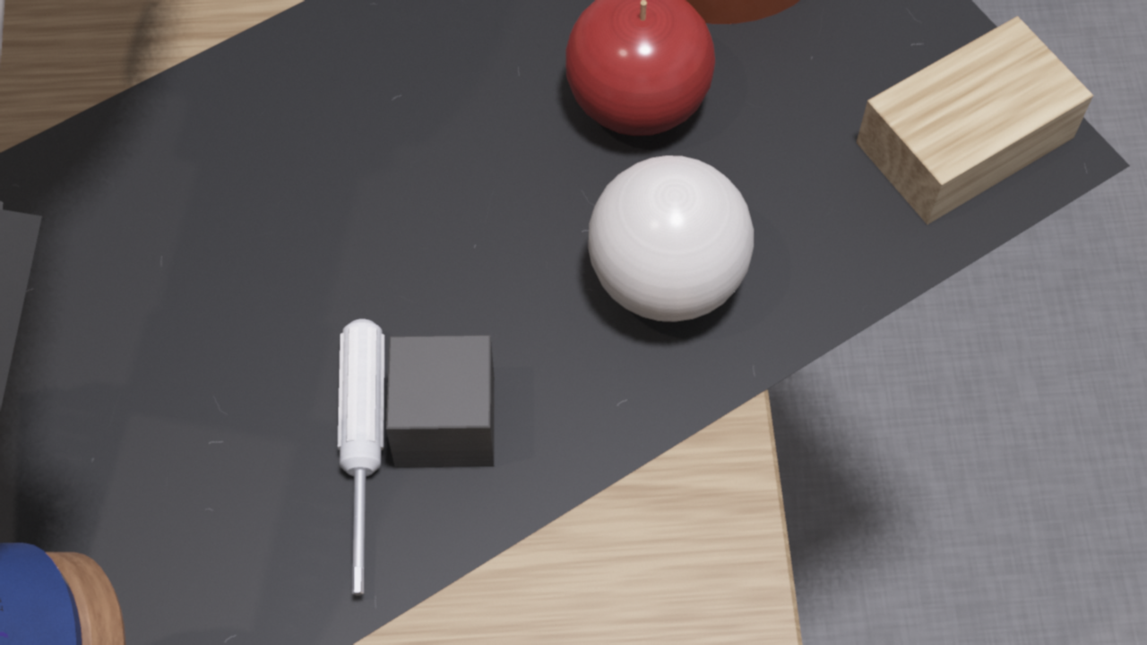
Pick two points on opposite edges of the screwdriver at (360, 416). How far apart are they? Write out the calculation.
Actual size ~ 11.3 cm
Edges: (359, 594), (361, 320)
Size in the image = sqrt((361 - 359)**2 + (594 - 320)**2) = 274 px
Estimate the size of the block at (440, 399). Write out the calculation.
Actual size ~ 5.3 cm
Edges: (440, 336), (440, 467)
Size in the image = 467 - 336 = 131 px
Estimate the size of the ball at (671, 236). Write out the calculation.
Actual size ~ 6.5 cm
Edges: (671, 156), (671, 321)
Size in the image = 321 - 156 = 165 px
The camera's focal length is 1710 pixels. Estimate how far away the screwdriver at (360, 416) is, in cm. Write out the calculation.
Distance from the camera = focal length * actual size / size in the image = 1710 * 11.3 / 274 = 70.5 cm
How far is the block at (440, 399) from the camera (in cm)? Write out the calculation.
Distance from the camera = focal length * actual size / size in the image = 1710 * 5.3 / 131 = 69.2 cm
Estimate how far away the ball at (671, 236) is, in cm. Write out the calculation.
Distance from the camera = focal length * actual size / size in the image = 1710 * 6.5 / 165 = 67.4 cm
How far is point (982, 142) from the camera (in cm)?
71.3
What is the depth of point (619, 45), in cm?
70.7
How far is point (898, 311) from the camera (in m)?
1.422
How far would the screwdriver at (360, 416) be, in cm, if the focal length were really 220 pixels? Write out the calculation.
Distance from the camera = focal length * actual size / size in the image = 220 * 11.3 / 274 = 9.1 cm
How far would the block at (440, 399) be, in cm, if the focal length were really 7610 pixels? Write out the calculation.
Distance from the camera = focal length * actual size / size in the image = 7610 * 5.3 / 131 = 307.9 cm
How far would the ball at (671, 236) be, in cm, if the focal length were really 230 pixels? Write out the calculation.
Distance from the camera = focal length * actual size / size in the image = 230 * 6.5 / 165 = 9.1 cm
